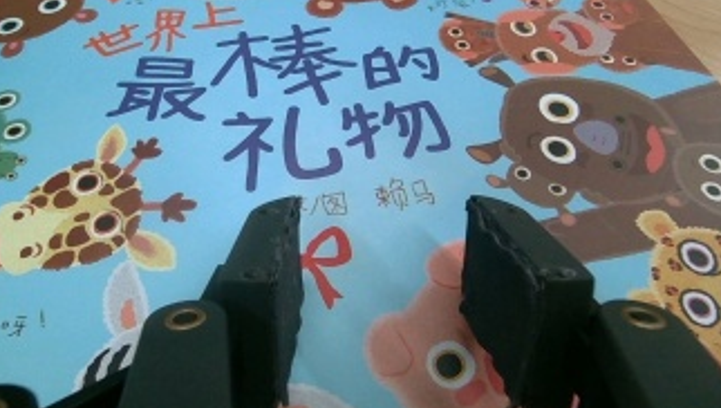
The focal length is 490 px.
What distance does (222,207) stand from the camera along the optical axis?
4.79 inches

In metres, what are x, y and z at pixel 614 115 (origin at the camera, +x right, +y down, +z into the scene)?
(0.073, -0.025, 0.142)

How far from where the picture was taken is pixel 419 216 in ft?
0.399

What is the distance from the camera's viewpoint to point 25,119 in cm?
13.7

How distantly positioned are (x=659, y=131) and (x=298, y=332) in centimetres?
11.4

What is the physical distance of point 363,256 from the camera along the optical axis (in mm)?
115

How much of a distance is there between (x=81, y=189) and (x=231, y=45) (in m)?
0.065

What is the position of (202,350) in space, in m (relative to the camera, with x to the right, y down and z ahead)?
(-0.020, 0.018, 0.060)

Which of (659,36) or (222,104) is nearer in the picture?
(222,104)

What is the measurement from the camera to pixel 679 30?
199 mm

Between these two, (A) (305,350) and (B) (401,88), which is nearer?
(A) (305,350)

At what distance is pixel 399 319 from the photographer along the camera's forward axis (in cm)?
10.7

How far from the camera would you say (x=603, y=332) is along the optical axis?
0.208 feet

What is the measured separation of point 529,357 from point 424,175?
0.066m

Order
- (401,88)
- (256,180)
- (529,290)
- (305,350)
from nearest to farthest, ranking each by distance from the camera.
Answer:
(529,290) → (305,350) → (256,180) → (401,88)

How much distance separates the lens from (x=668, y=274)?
0.114 m

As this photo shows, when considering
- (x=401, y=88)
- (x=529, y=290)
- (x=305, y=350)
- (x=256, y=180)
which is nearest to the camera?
(x=529, y=290)

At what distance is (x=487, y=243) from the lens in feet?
0.270

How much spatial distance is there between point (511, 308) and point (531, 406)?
0.047 feet

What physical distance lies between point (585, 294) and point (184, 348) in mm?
53

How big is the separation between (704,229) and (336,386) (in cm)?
9.7

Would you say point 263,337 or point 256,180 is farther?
point 256,180

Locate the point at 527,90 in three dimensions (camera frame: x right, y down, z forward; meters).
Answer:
(0.050, -0.034, 0.147)
